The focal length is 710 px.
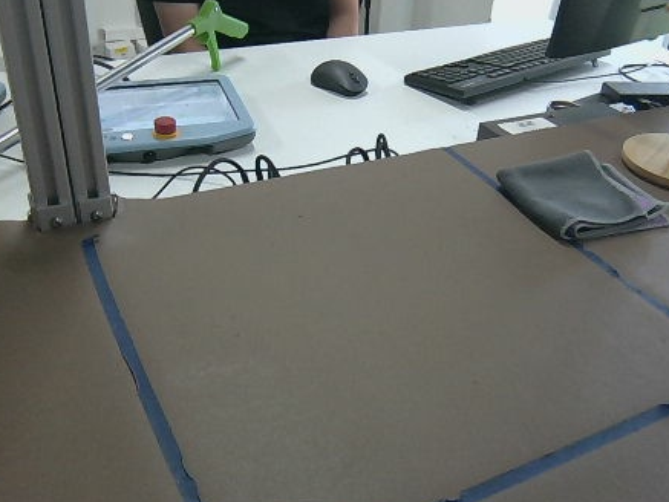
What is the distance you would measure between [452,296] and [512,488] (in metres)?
0.184

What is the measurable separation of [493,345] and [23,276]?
0.359 m

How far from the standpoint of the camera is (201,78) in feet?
3.637

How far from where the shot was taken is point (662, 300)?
0.575m

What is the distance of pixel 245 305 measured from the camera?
1.760ft

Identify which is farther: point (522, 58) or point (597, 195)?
point (522, 58)

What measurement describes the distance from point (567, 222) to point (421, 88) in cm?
64.1

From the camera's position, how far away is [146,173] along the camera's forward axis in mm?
889

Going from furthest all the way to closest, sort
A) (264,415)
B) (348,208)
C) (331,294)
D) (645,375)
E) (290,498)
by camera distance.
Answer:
(348,208)
(331,294)
(645,375)
(264,415)
(290,498)

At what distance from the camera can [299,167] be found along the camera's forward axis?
952mm

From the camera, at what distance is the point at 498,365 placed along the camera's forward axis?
498 mm

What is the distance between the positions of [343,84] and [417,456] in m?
0.851

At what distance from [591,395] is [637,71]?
102.9 centimetres

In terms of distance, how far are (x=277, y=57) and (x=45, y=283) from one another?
872 millimetres

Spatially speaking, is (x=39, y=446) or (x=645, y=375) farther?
(x=645, y=375)

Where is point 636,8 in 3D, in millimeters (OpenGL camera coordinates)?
(446, 359, -1046)

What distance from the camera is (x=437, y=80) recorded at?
1.205 meters

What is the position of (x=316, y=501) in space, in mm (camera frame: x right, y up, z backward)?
(-10, -139, -394)

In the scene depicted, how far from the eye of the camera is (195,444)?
0.424m

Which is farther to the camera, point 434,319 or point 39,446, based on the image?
point 434,319

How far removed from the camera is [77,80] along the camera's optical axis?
1.799 ft

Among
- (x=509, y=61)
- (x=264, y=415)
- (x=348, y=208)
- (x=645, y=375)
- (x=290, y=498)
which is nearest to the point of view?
(x=290, y=498)

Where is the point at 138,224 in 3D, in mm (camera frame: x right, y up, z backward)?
(-170, 23, -621)
